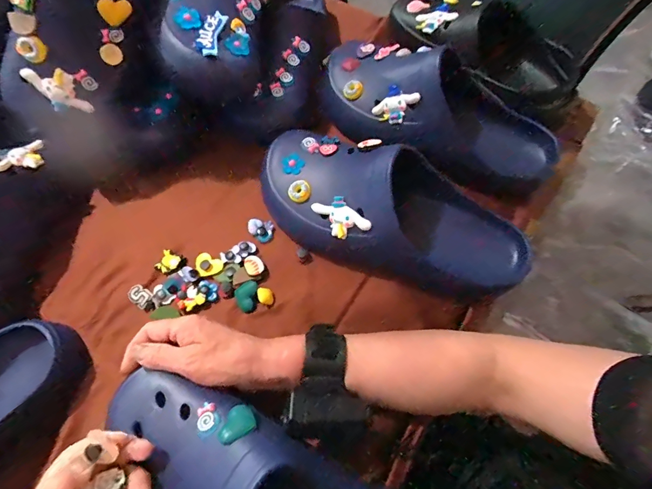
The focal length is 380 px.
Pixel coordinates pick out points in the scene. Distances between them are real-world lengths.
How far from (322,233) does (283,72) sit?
21.2 cm

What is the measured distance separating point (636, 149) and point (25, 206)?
139.5 centimetres

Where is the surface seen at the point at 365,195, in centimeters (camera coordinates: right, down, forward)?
(3.9, -4.8, 37.3)

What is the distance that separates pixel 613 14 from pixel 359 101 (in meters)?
0.255

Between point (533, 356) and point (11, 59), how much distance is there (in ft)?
1.884

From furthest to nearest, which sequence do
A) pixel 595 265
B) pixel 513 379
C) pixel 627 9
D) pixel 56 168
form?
1. pixel 595 265
2. pixel 56 168
3. pixel 627 9
4. pixel 513 379

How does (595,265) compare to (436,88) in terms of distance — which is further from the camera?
(595,265)

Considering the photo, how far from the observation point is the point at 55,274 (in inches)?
16.93

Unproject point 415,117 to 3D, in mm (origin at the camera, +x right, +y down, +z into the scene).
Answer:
(100, -143, 431)

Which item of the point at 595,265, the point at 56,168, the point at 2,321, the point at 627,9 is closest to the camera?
the point at 627,9

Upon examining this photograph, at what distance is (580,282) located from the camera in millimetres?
978

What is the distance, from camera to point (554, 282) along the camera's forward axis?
98.4cm

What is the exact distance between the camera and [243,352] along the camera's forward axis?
1.050 feet

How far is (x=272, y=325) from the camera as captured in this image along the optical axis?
0.392 m

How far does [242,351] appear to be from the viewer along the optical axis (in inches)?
12.63

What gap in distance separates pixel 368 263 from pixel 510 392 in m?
0.169

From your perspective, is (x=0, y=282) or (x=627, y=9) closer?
(x=627, y=9)

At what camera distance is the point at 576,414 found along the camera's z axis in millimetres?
275

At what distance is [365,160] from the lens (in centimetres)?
38.9

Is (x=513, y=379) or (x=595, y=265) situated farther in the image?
(x=595, y=265)

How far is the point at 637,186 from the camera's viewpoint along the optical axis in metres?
1.005

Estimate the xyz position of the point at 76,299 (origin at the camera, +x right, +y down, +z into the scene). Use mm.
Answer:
(-272, 60, 418)

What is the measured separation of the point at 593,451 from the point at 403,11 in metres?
0.528
